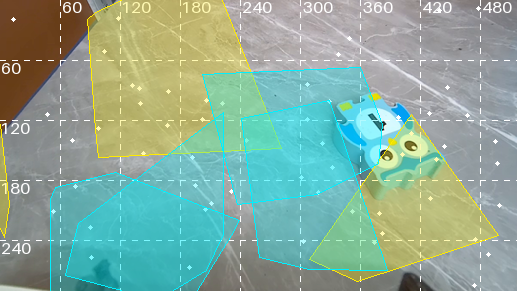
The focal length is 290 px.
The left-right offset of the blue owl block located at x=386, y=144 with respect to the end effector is nine centimetres right.
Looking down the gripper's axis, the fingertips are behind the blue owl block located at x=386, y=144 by eleven centimetres.
